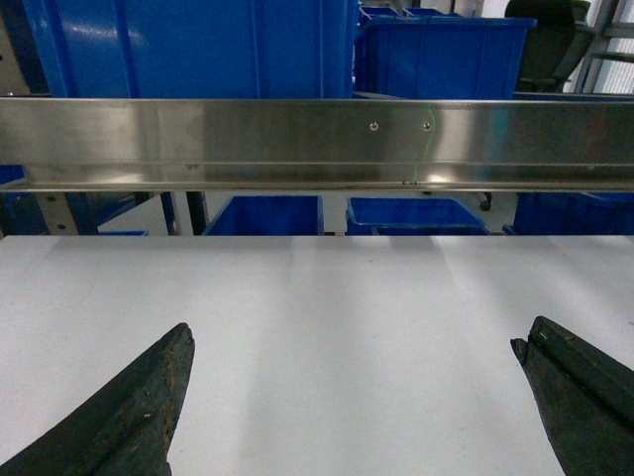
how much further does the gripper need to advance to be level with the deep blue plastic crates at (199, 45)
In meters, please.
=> 0.368 m more.
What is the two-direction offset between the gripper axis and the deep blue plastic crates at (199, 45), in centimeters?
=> The gripper should go 13.1 cm left and 4.3 cm up.
